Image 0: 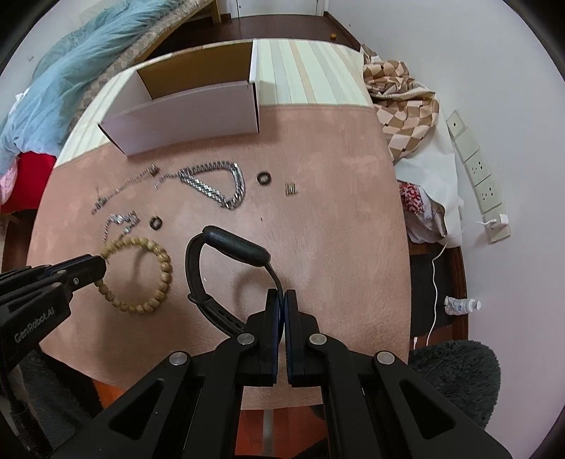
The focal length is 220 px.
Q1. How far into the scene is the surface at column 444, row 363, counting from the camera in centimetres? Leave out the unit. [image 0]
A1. 15.0

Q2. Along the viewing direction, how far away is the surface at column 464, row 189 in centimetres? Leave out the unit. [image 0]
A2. 50.4

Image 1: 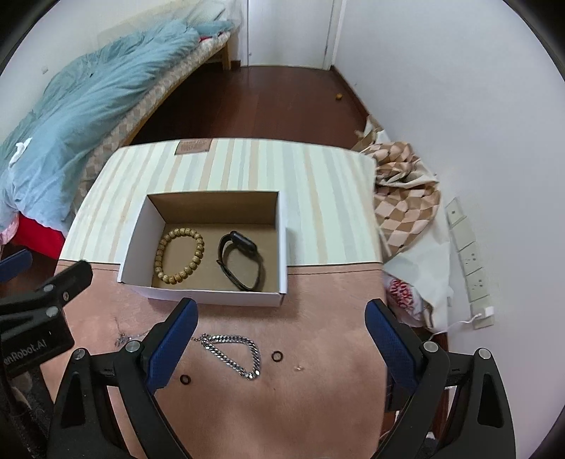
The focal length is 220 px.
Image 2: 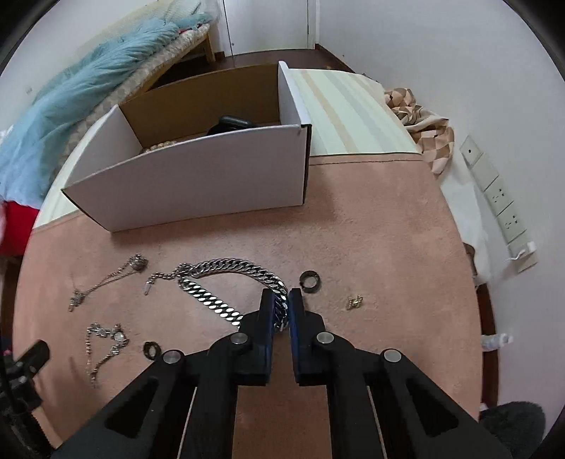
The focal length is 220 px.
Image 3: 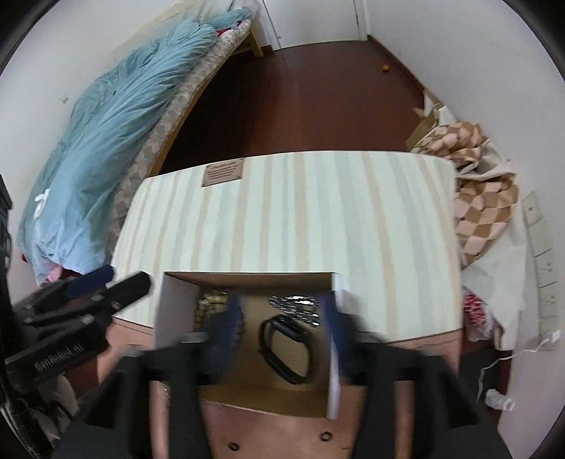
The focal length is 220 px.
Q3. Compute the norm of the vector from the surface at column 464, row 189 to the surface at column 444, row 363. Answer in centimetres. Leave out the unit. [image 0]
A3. 62.7

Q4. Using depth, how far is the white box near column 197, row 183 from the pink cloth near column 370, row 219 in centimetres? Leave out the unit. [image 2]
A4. 12.4

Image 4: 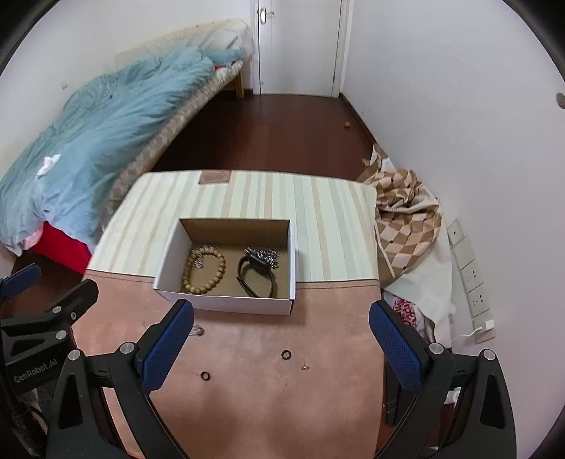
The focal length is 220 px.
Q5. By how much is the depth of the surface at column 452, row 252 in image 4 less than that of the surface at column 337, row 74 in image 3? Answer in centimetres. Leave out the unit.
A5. 49.0

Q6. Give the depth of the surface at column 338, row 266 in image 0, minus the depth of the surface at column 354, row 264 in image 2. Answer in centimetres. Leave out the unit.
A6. 4.4

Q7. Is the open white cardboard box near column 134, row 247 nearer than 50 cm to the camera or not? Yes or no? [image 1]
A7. Yes.

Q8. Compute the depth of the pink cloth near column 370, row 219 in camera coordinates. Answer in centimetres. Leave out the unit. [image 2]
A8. 15.4

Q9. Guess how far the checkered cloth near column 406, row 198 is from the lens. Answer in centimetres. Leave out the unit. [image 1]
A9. 65.1

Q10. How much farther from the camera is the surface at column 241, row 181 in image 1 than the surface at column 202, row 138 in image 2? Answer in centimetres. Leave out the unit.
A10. 25.0

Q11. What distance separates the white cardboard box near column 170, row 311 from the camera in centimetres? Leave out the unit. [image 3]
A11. 20.8

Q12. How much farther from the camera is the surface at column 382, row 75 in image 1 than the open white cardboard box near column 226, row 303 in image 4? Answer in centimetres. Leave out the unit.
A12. 65.1

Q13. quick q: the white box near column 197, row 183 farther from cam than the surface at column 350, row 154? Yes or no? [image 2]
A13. No.

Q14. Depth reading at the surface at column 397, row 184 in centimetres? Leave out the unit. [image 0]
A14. 20.7

